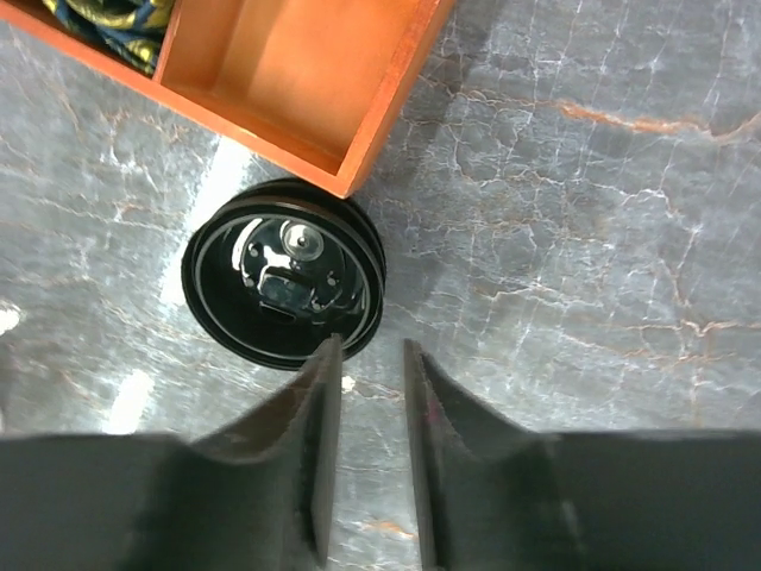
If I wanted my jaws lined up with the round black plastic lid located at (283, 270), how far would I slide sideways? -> left by 0.044 meters
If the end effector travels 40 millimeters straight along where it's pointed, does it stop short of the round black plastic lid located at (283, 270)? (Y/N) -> Y
